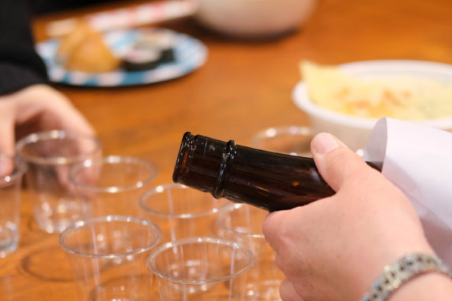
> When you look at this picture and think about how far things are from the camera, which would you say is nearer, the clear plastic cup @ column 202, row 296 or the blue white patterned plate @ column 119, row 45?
the clear plastic cup
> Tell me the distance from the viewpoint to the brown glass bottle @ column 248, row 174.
approx. 27 inches
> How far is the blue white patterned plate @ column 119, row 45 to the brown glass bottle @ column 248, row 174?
approx. 24 inches
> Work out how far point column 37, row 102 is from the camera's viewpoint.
approx. 38 inches
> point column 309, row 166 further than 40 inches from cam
no
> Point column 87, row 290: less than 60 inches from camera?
yes
